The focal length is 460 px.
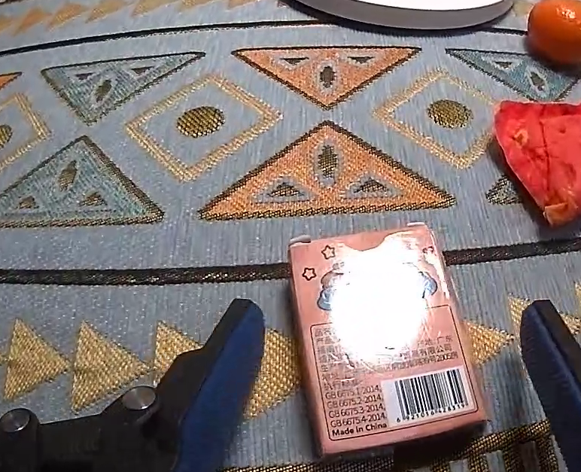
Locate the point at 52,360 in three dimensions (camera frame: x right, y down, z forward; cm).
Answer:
(-7.6, 4.0, 12.9)

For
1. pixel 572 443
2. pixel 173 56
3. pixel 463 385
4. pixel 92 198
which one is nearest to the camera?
pixel 572 443

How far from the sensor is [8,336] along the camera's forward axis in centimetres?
13.2

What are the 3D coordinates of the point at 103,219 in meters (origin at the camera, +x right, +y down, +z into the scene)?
(-0.067, -0.004, 0.155)

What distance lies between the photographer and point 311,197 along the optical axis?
0.515 ft

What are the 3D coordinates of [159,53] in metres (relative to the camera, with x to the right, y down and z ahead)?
(-0.065, -0.083, 0.201)

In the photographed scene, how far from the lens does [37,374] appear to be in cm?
12.6

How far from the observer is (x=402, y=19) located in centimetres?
19.6

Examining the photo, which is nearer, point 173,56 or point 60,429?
point 60,429

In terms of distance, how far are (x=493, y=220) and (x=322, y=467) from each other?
3.92 inches

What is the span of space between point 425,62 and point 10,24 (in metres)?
0.245

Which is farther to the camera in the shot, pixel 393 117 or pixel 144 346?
pixel 393 117

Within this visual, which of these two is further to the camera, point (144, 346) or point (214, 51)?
point (214, 51)

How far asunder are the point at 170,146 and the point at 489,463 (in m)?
0.152

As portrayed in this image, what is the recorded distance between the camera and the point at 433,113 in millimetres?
177

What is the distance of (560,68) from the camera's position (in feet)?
0.636

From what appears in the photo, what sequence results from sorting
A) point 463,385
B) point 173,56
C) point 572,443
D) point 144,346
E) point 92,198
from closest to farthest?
point 572,443
point 463,385
point 144,346
point 92,198
point 173,56

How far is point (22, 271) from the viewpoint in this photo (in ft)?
0.473

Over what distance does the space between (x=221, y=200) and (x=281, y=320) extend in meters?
0.047

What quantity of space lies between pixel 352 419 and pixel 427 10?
7.09 inches

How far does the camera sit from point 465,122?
0.570ft

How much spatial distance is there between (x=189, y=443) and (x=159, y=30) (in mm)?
197

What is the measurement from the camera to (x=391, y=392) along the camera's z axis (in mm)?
103
